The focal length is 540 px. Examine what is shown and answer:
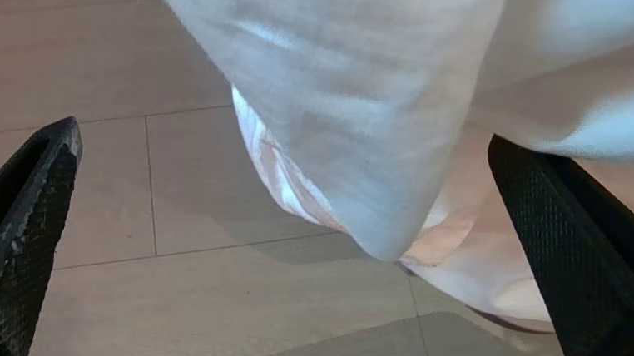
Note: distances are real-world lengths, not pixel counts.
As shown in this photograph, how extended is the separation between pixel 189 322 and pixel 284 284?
0.419ft

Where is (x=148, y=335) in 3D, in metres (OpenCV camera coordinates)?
(-0.209, 0.196, 0.653)

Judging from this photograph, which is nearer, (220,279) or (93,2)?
(220,279)

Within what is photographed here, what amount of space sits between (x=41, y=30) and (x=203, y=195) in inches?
14.71

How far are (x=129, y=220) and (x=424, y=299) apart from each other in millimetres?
392

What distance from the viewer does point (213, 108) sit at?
767 millimetres

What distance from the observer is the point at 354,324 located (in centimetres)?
68.3

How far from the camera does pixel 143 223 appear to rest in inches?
27.48

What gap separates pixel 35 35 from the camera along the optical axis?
2.523 ft

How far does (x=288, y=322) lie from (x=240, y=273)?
0.280ft

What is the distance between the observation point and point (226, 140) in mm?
752

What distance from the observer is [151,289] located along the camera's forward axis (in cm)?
67.1

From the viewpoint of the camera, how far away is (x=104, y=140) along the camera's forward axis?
2.392 ft

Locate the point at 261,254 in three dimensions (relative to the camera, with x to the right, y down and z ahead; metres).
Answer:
(-0.073, 0.098, 0.701)

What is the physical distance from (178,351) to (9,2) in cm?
59.7

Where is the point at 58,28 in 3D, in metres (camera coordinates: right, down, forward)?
(-0.399, -0.231, 0.778)

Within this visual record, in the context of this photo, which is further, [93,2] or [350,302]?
[93,2]

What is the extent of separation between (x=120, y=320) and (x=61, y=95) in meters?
0.34

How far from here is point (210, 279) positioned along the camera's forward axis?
0.68m

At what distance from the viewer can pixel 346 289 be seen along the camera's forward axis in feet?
2.29
